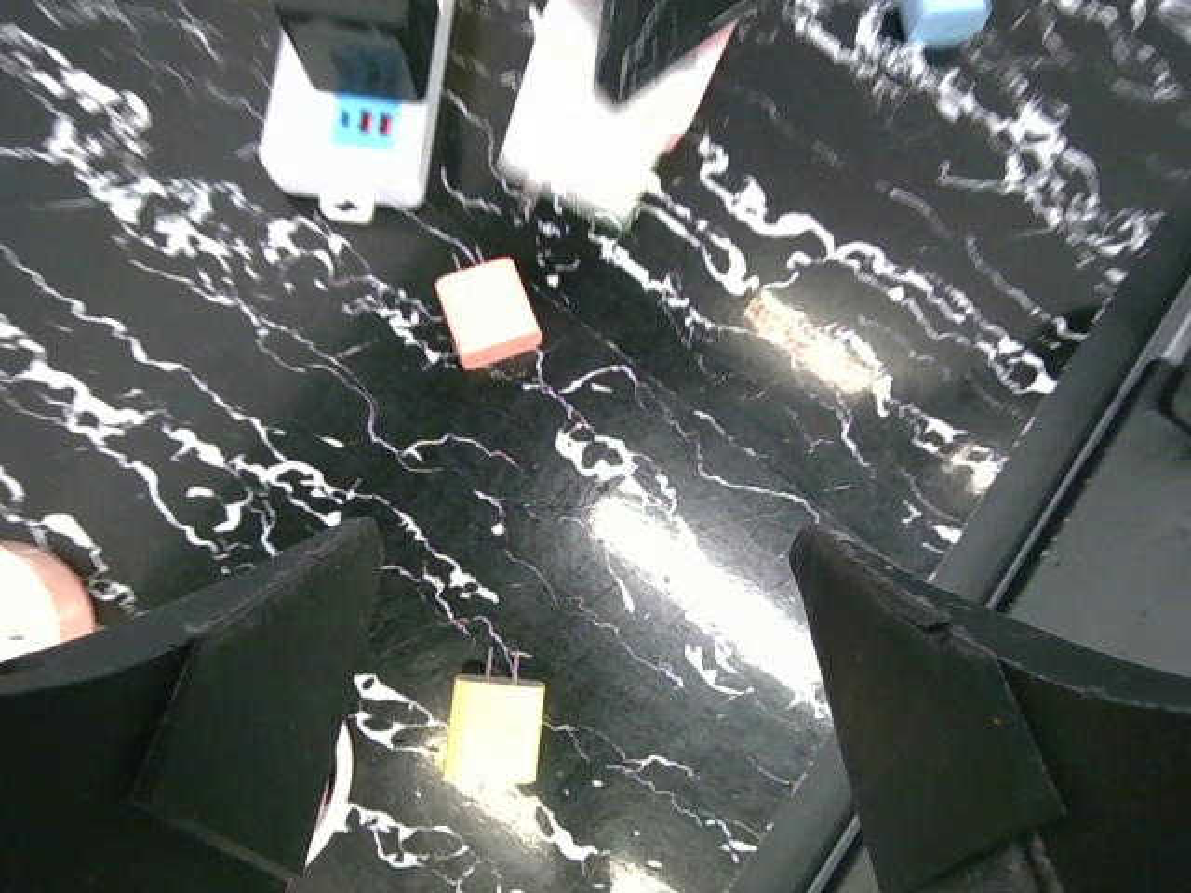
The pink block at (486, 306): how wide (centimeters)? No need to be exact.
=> 4 cm
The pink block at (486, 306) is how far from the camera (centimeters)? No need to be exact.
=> 36 cm
